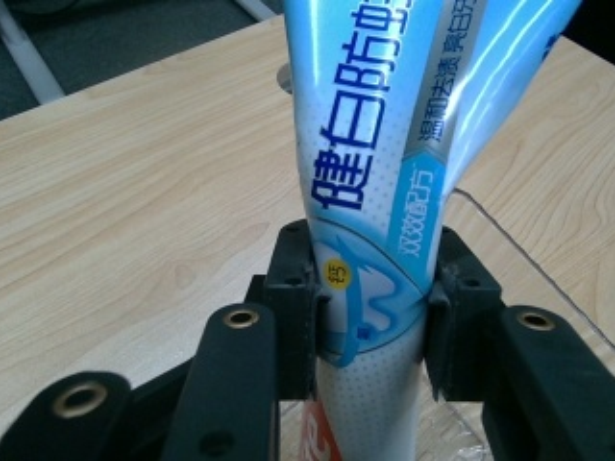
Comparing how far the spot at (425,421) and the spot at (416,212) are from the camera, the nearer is the spot at (416,212).
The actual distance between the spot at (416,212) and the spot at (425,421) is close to 15.9 cm.
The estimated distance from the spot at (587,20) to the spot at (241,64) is 38.7 cm.
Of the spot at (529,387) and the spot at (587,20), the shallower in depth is the spot at (529,387).
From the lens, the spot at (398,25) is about 7.6 cm away.
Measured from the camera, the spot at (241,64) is 33.9 cm away.
